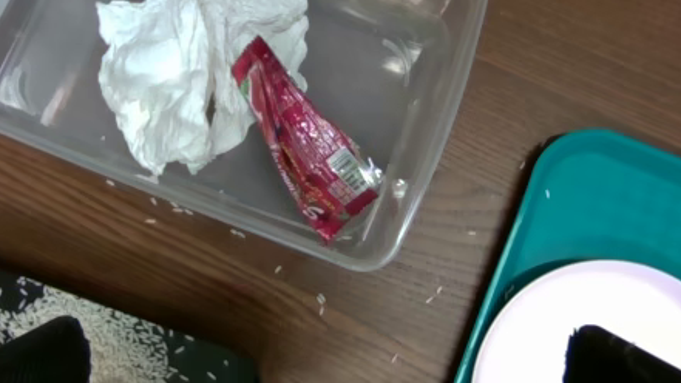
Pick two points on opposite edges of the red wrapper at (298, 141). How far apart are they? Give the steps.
Actual size ≈ 13.0 cm
Edges: (236, 64), (356, 213)
Apparent size = √((356 − 236)² + (213 − 64)²) = 191 px
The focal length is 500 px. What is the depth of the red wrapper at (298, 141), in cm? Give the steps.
Depth = focal length × actual size / apparent size = 500 × 13.0 / 191 = 34.0 cm
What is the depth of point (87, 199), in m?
0.361
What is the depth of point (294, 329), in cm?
34.8
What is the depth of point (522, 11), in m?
0.390
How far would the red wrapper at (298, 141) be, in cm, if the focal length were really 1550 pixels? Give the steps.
Depth = focal length × actual size / apparent size = 1550 × 13.0 / 191 = 105.5 cm
